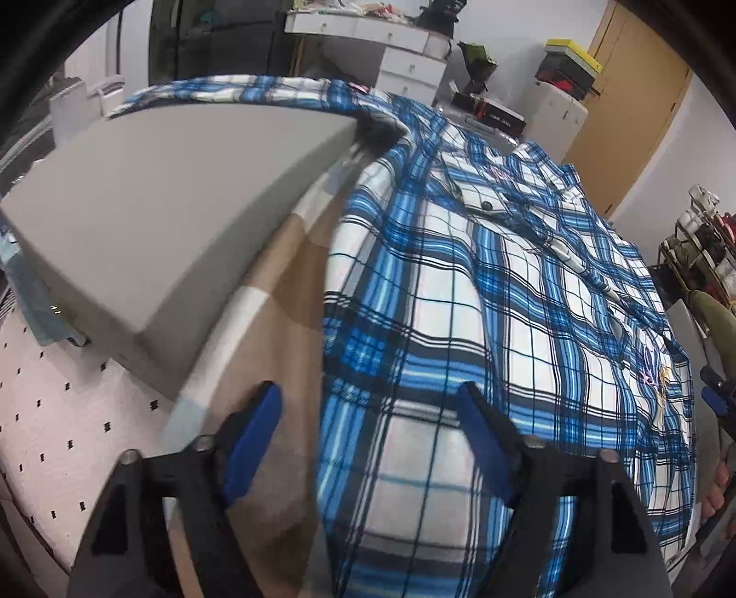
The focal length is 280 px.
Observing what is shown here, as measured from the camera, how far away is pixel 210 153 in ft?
0.486

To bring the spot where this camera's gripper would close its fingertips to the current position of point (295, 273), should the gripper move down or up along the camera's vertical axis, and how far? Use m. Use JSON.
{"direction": "up", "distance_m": 0.056}

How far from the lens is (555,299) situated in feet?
0.693

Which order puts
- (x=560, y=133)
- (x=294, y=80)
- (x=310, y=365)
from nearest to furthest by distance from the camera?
(x=310, y=365), (x=294, y=80), (x=560, y=133)

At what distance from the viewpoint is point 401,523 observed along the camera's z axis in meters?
0.096

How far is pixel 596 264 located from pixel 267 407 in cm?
41.8

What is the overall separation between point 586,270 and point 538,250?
7.5 centimetres

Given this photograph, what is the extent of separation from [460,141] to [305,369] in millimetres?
431

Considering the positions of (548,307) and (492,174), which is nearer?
(548,307)

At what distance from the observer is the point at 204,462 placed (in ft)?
0.199

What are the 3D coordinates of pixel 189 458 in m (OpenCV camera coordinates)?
(-0.051, 0.041, 0.061)

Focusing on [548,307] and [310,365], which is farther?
[548,307]

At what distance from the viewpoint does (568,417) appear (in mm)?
145

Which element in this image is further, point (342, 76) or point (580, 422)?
point (342, 76)

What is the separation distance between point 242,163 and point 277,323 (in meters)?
0.106

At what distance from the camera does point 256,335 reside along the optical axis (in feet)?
0.399

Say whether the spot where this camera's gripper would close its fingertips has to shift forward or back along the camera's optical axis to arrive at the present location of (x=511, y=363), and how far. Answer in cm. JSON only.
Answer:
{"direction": "forward", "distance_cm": 3.2}

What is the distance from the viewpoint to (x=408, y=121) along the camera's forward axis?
0.305 m

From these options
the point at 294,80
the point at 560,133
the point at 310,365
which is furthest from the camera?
the point at 560,133

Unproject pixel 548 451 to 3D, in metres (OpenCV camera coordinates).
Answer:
(0.054, 0.042, 0.067)

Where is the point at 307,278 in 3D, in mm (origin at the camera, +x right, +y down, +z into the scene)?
(-34, -18, 151)

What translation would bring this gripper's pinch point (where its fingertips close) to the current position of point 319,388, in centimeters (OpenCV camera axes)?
(-2.2, -0.1, -0.6)

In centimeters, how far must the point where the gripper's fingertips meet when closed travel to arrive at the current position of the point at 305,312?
4.9

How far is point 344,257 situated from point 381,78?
1.566m

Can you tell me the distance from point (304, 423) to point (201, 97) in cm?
33.4

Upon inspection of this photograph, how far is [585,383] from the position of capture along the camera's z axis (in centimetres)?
16.0

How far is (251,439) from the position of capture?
77mm
